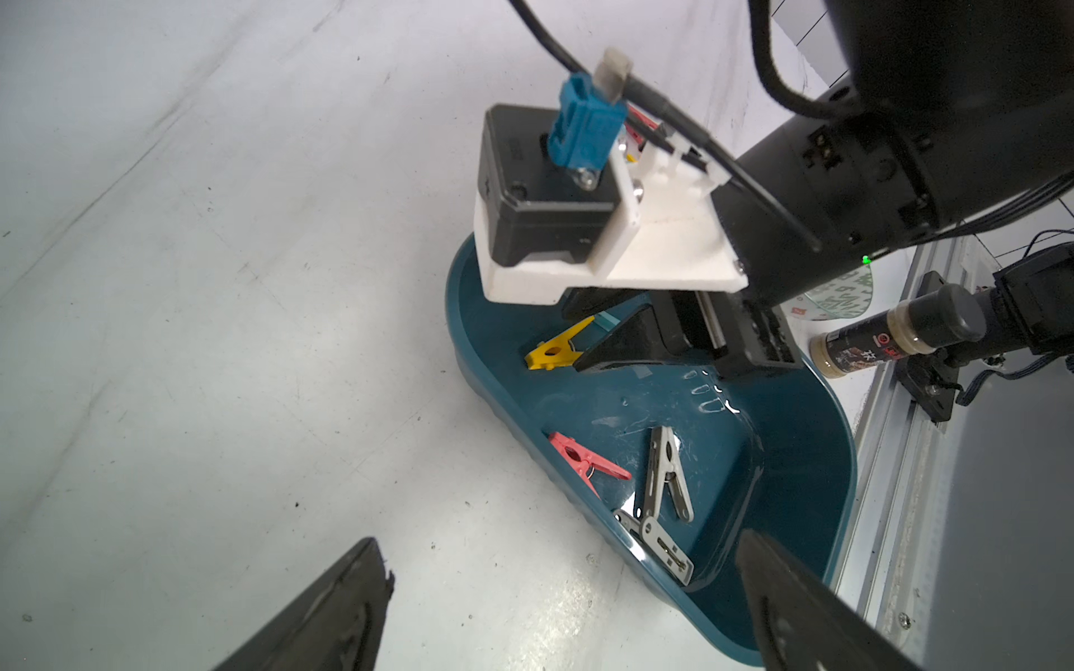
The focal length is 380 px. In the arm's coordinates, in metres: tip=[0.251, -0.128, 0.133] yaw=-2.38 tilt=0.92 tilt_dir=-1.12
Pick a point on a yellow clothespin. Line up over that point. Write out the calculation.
Yellow clothespin: pixel (555, 350)
Going straight down, the gripper lands at: (464, 523)
Error right in the image ≈ 0.047 m
Error up in the image ≈ 0.091 m
Image right, in the arm's axes = (cos(yaw), sin(yaw)) = (cos(-2.38), sin(-2.38)) = (-0.724, -0.690)
Image up, in the arm's axes = (-sin(yaw), cos(yaw)) = (0.690, -0.724)
Move = error right × image right + error up × image up = 0.047 × (-0.724, -0.690) + 0.091 × (0.690, -0.724) = (0.029, -0.098) m
New position = tip + move = (0.251, -0.128) + (0.029, -0.098) = (0.280, -0.226) m
Distance to move = √(0.029² + (-0.098)²) = 0.102 m
Lined up already (within 0.02 m)? 0.102 ≥ 0.02, so no
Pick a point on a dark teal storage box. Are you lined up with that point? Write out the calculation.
Dark teal storage box: pixel (815, 524)
Going straight down, the gripper lands at: (464, 523)
Error right in the image ≈ 0.190 m
Error up in the image ≈ -0.002 m
Image right, in the arm's axes = (cos(yaw), sin(yaw)) = (cos(-2.38), sin(-2.38)) = (-0.724, -0.690)
Image up, in the arm's axes = (-sin(yaw), cos(yaw)) = (0.690, -0.724)
Move = error right × image right + error up × image up = 0.190 × (-0.724, -0.690) + (-0.002) × (0.690, -0.724) = (-0.139, -0.130) m
New position = tip + move = (0.251, -0.128) + (-0.139, -0.130) = (0.112, -0.258) m
Distance to move = √((-0.139)² + (-0.130)²) = 0.190 m
Lined up (within 0.02 m)? 0.190 ≥ 0.02, so no
